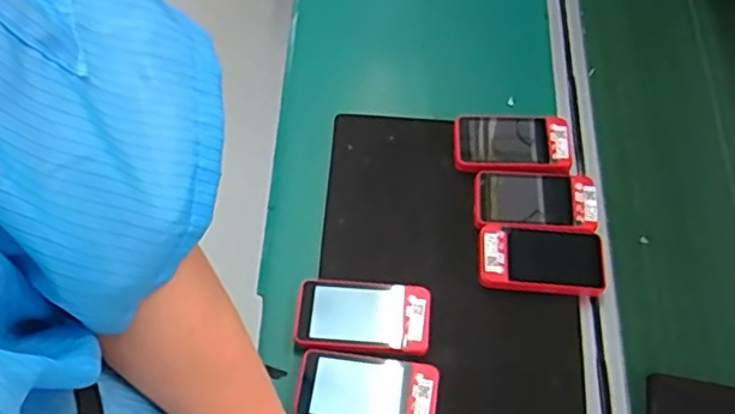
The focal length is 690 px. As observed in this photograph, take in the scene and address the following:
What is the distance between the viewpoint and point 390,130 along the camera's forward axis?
2.412 ft

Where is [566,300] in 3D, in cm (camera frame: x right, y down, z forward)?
(18.9, 8.9, 64.1)

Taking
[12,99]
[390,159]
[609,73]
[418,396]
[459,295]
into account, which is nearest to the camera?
[12,99]

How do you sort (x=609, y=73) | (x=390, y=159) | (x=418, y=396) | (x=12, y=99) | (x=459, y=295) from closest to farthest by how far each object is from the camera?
(x=12, y=99) → (x=418, y=396) → (x=459, y=295) → (x=390, y=159) → (x=609, y=73)

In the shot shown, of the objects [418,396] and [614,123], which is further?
[614,123]

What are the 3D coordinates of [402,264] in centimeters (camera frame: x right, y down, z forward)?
(3.5, 5.6, 66.7)

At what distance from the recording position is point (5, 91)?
25.1 centimetres

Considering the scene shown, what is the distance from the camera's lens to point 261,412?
0.397 meters

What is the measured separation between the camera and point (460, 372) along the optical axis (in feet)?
2.018

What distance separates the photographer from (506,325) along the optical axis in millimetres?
634

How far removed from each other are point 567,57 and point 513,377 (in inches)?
15.93

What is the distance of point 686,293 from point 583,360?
0.125 metres

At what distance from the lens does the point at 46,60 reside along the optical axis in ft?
0.895

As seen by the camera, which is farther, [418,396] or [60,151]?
[418,396]

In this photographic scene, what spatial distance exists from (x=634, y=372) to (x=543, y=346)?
9.7 centimetres

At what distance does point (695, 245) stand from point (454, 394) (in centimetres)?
28.6

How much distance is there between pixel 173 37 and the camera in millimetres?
326

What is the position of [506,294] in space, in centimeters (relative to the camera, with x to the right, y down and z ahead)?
(13.2, 8.4, 64.6)

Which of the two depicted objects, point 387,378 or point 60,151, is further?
point 387,378

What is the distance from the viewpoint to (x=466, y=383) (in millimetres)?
611

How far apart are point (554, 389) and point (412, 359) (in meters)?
0.132

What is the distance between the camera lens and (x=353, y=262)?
0.662 m

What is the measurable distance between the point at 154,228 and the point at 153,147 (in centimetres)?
3.7
